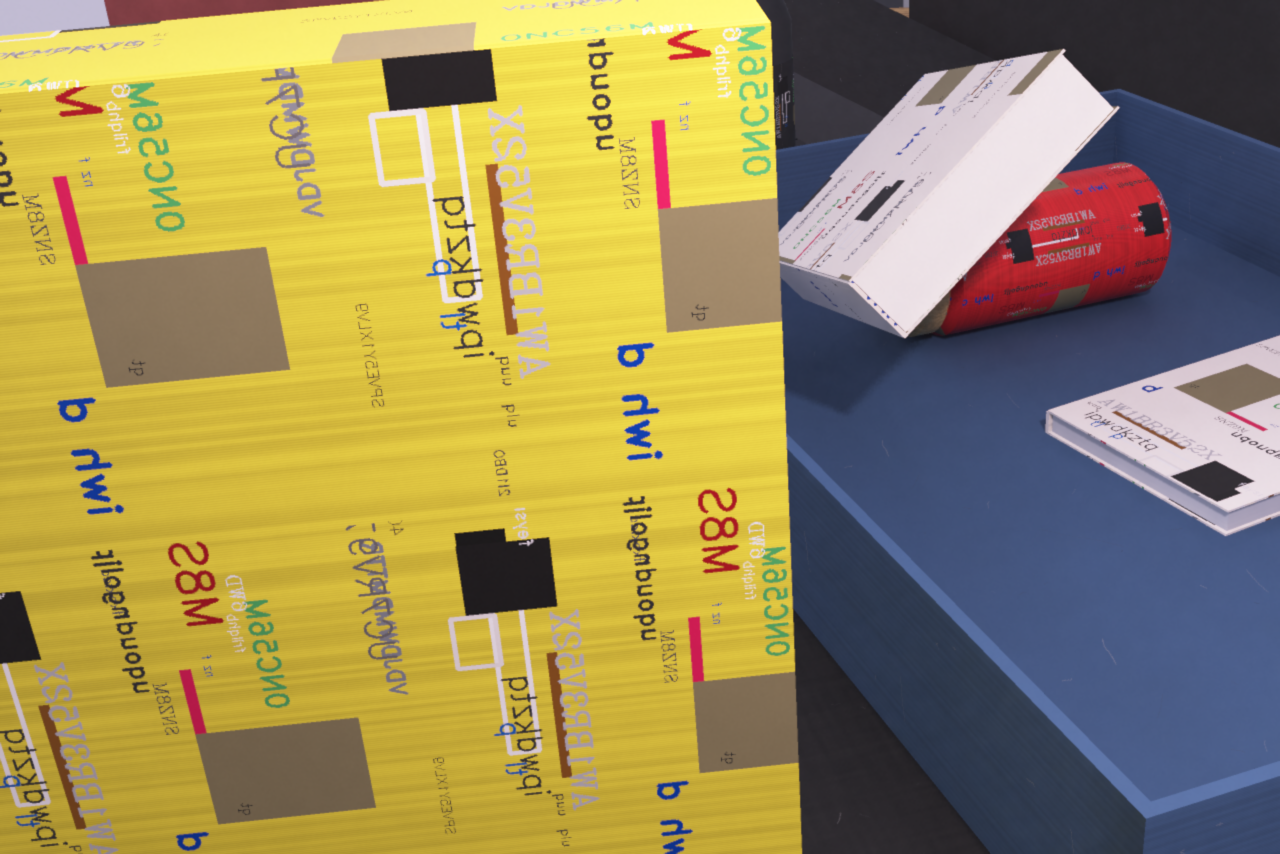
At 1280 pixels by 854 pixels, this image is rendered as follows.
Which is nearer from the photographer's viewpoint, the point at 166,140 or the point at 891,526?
the point at 166,140

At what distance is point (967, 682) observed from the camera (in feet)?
1.624

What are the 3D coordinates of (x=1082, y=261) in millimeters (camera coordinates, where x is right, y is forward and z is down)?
(241, 842, -90)

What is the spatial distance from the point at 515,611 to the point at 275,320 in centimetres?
8.3

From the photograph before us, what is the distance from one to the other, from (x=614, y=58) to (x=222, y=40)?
80 mm

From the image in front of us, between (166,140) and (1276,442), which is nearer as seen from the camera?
(166,140)

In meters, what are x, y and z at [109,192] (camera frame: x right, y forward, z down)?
(-0.099, 0.290, -0.044)

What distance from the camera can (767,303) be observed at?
0.309 metres

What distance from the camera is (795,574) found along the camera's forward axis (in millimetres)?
630

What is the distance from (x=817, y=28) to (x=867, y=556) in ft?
3.671

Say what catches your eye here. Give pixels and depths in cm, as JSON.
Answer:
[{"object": "book", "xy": [937, 186], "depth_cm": 66.0}]

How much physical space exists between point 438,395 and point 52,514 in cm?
8.4

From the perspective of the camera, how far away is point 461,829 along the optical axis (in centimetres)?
36.3

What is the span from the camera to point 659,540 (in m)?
0.332

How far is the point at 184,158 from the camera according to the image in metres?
0.288

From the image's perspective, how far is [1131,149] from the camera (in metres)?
1.017

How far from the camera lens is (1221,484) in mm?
674

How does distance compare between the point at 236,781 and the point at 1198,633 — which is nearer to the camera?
the point at 236,781
